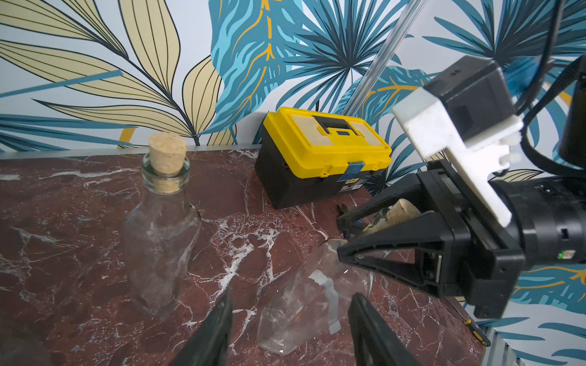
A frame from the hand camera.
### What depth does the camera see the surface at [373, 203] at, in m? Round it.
0.19

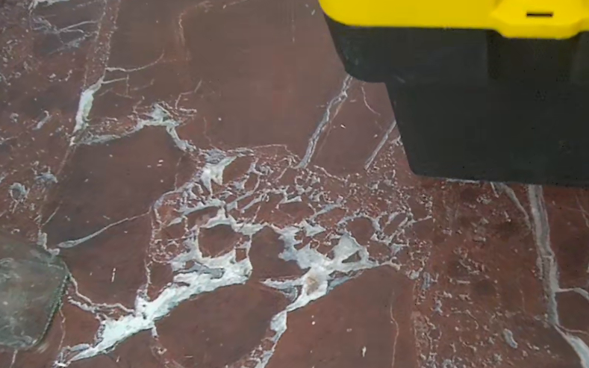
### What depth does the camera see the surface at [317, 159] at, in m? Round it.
0.32

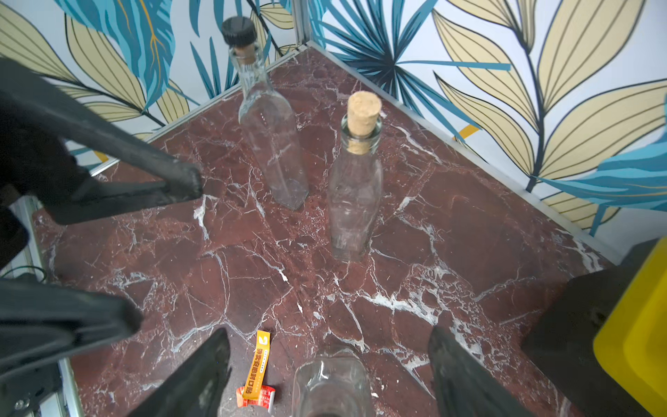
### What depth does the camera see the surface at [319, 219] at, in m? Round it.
0.42

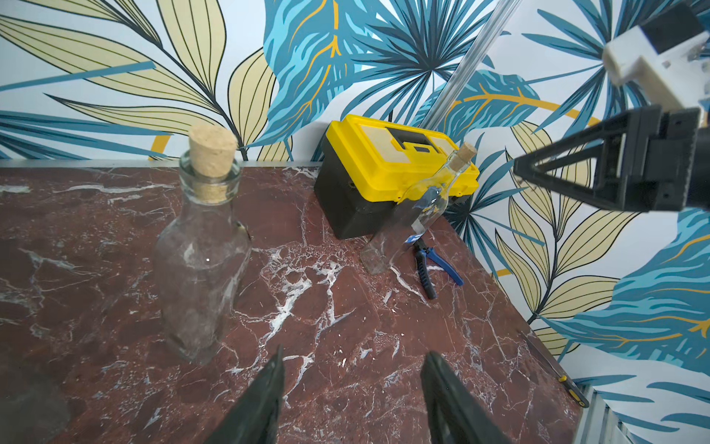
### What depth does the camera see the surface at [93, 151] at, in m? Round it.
0.39

